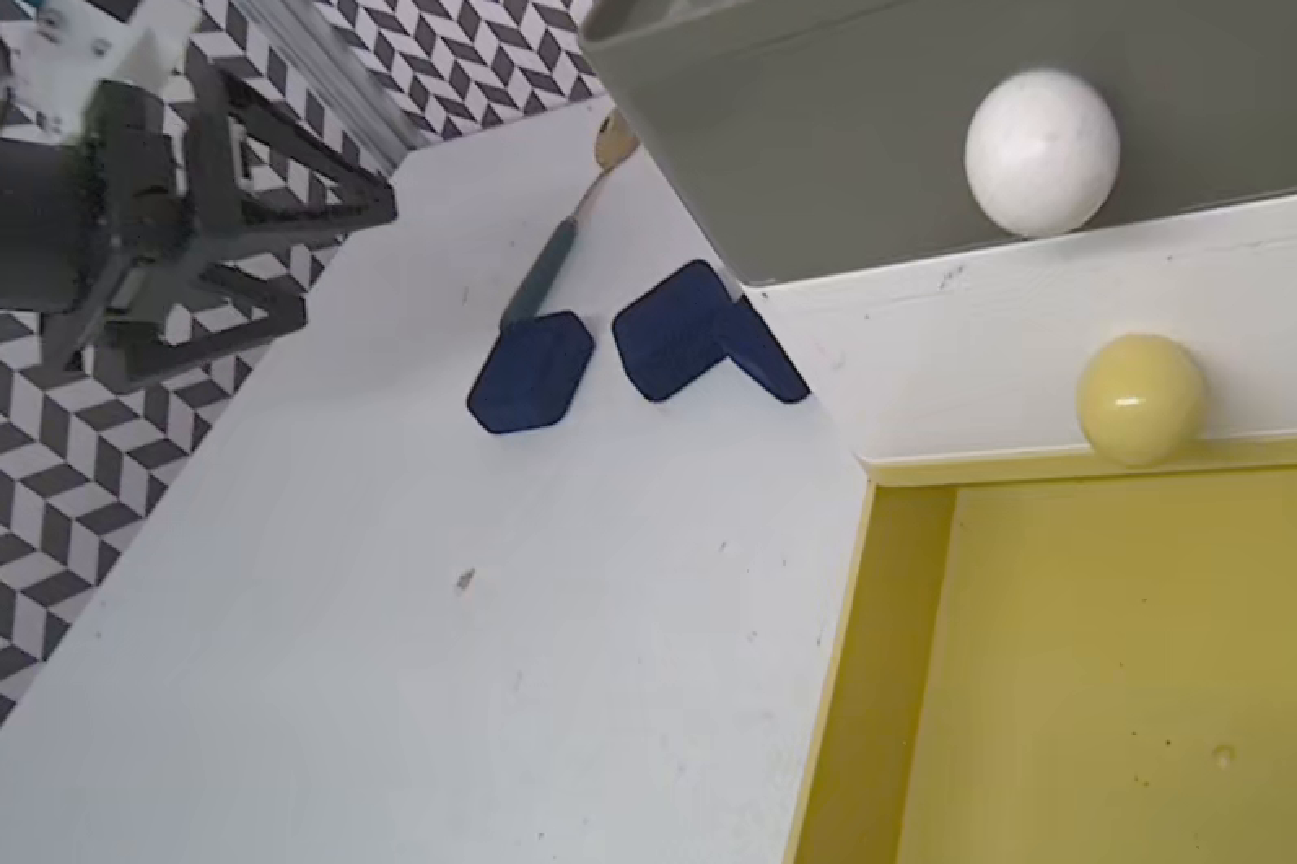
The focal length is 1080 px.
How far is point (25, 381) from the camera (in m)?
0.663
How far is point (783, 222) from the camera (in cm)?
25.5
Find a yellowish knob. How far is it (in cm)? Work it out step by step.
Position in the image: (1138, 383)
Endpoints: (1078, 400), (1205, 400)
Size in pixels = 1205 - 1078 = 127 px
Actual size ≈ 2.8 cm
Depth = focal length · actual size / size in pixels = 1080 · 2.8 / 127 = 23.8 cm
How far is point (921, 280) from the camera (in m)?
0.254
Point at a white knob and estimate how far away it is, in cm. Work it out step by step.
Position in the image: (1040, 126)
Endpoints: (965, 152), (1118, 152)
Size in pixels = 1118 - 965 = 153 px
Actual size ≈ 2.7 cm
Depth = focal length · actual size / size in pixels = 1080 · 2.7 / 153 = 19.1 cm
